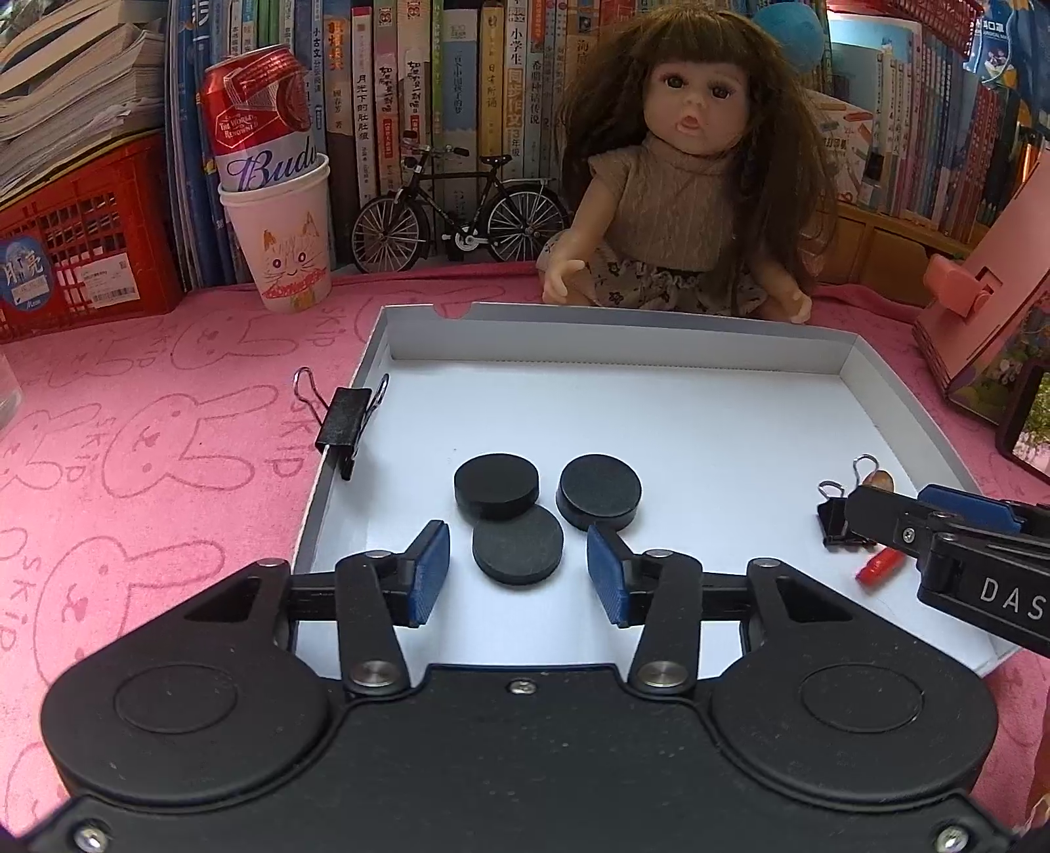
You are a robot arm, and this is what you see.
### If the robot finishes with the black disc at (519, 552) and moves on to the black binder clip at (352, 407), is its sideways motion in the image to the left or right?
left

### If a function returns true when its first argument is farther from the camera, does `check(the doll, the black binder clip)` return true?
yes

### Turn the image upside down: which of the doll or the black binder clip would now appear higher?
the black binder clip

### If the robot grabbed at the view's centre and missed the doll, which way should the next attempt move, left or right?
right

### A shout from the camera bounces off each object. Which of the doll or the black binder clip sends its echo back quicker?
the black binder clip

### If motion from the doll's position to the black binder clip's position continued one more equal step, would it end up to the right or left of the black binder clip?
left

